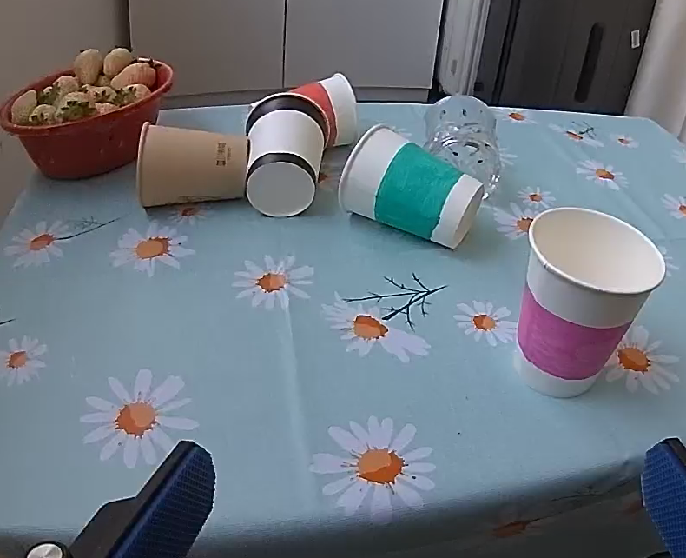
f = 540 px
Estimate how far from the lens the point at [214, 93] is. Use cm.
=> Roughly 168.8 cm from the viewpoint.
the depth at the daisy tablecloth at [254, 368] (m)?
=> Around 0.307 m.
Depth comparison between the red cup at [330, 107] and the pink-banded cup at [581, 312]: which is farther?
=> It's the red cup.
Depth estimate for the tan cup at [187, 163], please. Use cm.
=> I'd say 40.6 cm.
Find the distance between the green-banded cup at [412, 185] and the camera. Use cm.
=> Estimated at 37.7 cm.
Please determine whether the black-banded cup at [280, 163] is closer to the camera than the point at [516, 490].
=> no
